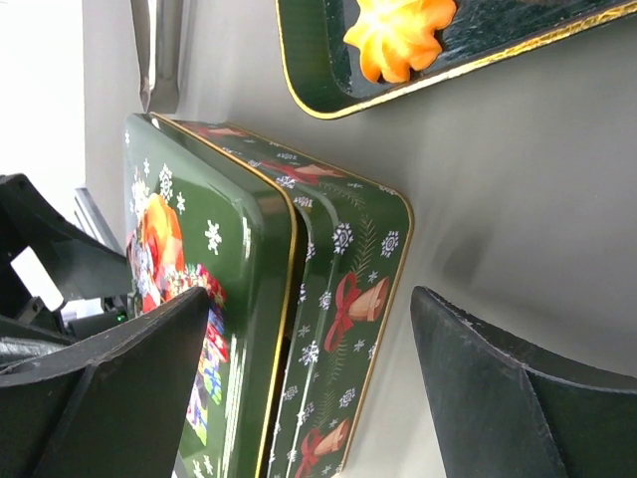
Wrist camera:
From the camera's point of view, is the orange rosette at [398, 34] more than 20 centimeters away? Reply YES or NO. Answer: NO
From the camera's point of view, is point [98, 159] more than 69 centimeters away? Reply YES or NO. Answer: NO
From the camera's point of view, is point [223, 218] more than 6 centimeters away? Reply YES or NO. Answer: YES
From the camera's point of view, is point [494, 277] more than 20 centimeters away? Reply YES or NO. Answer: NO
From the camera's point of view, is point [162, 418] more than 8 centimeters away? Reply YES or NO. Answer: YES
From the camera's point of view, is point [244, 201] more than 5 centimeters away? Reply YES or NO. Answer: YES
